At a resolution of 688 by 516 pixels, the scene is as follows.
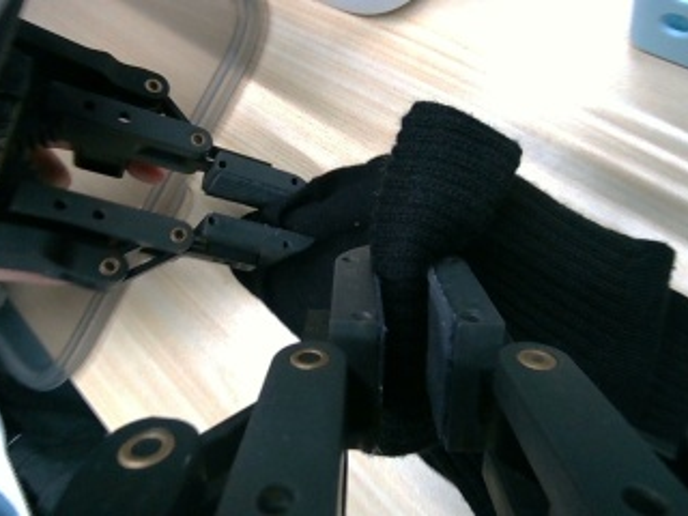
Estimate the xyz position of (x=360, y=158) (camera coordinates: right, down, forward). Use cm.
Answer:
(0.7, -4.0, 18.7)

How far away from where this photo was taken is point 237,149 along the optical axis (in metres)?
0.21

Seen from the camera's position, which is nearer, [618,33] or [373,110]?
[618,33]

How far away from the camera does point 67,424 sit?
25.4 cm

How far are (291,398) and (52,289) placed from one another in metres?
0.25

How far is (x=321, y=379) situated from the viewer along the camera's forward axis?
0.216ft

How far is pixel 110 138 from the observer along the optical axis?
155 millimetres

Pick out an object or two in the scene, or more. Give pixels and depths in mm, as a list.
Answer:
- ribbed sock (443, 194): 94 mm

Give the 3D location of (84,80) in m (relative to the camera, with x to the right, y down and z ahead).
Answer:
(-0.082, -0.056, 0.150)

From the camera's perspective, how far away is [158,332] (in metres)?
0.22

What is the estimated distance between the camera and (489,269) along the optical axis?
11.9 centimetres

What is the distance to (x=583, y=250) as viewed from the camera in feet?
0.38

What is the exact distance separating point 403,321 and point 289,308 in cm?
8.0

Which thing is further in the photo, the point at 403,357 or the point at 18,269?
the point at 18,269

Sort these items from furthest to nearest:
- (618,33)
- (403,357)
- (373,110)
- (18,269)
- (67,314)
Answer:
(67,314)
(373,110)
(618,33)
(18,269)
(403,357)

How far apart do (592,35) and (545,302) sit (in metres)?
0.10

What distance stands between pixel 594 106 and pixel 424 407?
11.9 centimetres

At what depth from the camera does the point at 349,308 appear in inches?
3.23
